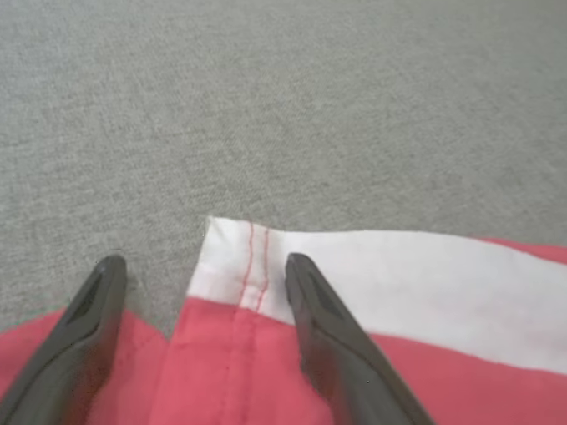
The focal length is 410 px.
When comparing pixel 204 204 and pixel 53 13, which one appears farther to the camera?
pixel 53 13

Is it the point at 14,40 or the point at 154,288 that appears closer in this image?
the point at 154,288

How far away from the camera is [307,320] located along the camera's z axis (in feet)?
0.293

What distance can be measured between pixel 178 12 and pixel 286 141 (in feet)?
0.310

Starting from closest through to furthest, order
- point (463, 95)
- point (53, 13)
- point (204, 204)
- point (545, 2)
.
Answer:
point (204, 204) < point (53, 13) < point (463, 95) < point (545, 2)

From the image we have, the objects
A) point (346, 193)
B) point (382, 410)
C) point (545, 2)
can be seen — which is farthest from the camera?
point (545, 2)

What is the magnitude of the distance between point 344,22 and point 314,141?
102 millimetres

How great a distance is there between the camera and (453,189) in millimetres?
167

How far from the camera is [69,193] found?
0.386 feet

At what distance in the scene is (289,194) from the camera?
14.2 cm

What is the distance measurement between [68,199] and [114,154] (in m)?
0.024

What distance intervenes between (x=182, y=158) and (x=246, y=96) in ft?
0.147

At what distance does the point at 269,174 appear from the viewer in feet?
0.476

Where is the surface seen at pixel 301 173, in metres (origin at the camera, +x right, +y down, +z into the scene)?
(0.006, -0.014, 0.150)

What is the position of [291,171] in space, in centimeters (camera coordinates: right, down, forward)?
(0.2, -1.4, 14.9)

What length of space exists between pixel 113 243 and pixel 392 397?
0.082 m

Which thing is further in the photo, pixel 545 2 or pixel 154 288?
pixel 545 2

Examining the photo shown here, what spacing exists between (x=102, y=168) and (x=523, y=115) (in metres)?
0.196

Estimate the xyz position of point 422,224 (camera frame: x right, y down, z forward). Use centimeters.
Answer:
(4.7, 0.4, 15.0)

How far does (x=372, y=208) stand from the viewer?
149mm

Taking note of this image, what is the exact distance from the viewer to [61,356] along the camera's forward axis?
0.220 ft

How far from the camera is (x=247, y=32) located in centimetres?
19.7

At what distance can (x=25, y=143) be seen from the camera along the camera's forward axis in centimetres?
12.4
